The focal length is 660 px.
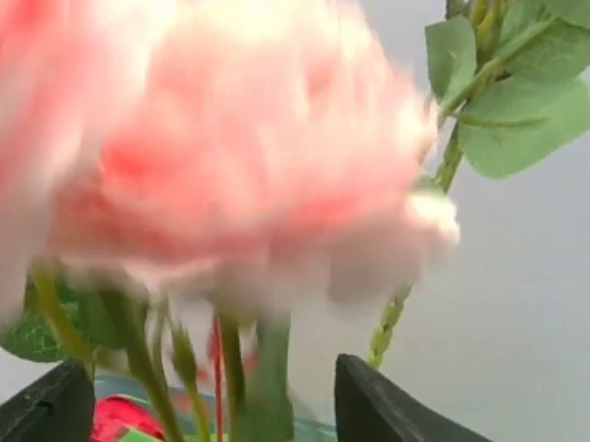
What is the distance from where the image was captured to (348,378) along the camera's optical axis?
132mm

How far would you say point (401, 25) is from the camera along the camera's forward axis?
50.3 centimetres

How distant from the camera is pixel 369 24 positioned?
19.99 inches

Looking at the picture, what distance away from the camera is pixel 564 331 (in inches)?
20.81

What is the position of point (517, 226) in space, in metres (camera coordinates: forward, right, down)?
(0.518, 0.167, 0.006)

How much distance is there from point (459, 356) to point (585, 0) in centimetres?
41.8

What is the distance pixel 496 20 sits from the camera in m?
0.193

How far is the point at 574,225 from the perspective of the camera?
50.9cm

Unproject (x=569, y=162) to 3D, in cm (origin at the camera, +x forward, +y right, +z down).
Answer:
(50.0, 19.5, -4.1)

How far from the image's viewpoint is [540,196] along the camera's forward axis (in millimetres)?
510

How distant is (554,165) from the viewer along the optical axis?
1.649 feet

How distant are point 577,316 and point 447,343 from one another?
0.099m

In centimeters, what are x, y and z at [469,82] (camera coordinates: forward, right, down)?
(19.3, 4.8, -3.8)

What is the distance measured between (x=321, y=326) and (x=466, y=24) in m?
0.402

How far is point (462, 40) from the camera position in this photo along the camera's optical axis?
7.93 inches
